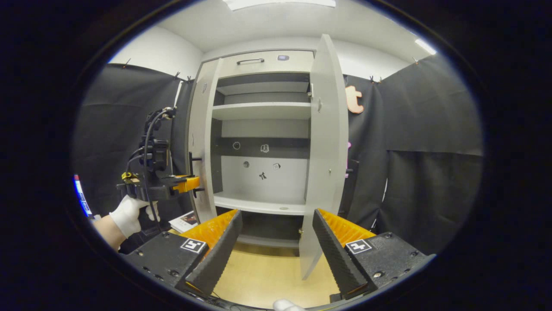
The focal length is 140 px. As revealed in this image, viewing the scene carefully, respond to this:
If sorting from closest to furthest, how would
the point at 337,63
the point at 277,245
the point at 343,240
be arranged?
1. the point at 343,240
2. the point at 337,63
3. the point at 277,245

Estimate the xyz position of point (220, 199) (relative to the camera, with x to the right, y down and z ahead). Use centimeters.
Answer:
(-28.5, 23.5, 63.5)

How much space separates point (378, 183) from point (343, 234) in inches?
47.00

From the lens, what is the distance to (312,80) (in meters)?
0.412

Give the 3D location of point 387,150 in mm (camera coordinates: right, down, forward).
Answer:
(931, -75, 890)

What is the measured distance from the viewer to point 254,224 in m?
0.715

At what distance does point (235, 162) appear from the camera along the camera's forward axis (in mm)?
850

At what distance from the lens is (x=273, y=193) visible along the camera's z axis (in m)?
0.859

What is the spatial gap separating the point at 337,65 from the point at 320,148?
8.97 inches

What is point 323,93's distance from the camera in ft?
0.916

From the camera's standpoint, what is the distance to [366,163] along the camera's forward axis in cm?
94.9

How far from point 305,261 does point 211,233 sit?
0.426 m

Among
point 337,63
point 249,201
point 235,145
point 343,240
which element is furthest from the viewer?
point 235,145

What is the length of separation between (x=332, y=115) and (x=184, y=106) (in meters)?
1.175

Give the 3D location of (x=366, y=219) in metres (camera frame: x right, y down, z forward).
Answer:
(0.841, 0.642, 0.984)

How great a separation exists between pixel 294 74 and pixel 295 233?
853 millimetres

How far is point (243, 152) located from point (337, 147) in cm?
69.6

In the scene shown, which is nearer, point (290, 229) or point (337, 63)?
point (337, 63)

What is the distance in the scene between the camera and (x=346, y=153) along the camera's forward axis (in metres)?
0.201

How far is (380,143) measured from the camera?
0.911 meters

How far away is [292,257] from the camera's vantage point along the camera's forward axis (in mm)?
554

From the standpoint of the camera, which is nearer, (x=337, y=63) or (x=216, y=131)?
(x=337, y=63)

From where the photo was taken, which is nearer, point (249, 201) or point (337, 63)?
point (337, 63)
